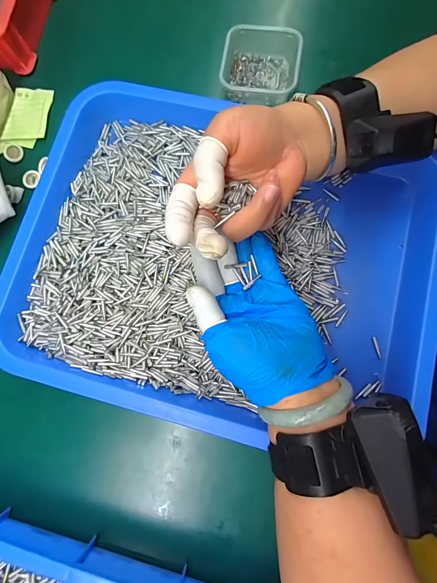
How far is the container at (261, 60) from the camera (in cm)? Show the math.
Edge pixels: (220, 64), (300, 64)
True size ≈ 8.6 cm
Apparent size = 300 − 220 = 80 px
Focal length ≈ 310 px
Distance from the camera = focal length × true size ÷ apparent size = 310 × 8.6 ÷ 80 = 33.3 cm
